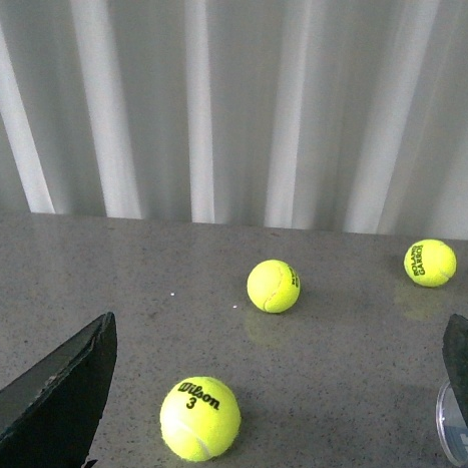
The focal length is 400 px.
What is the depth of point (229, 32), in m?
0.563
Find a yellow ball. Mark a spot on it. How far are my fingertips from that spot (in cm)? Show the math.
Where the fingertips would meet: at (275, 330), depth ≈ 10.2 cm
Yellow ball: at (198, 411), depth ≈ 32.6 cm
Forward = object depth - fingertip depth = 32.6 - 10.2 = 22.4 cm
Right of the fingertips ≈ -4.3 cm
Down from the fingertips ≈ 11.4 cm
Straight-line distance = √(forward² + right² + down²) = √(22.4² + (-4.3)² + 11.4²) = 25.5 cm
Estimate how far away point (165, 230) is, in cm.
69.9
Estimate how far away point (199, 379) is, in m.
0.356
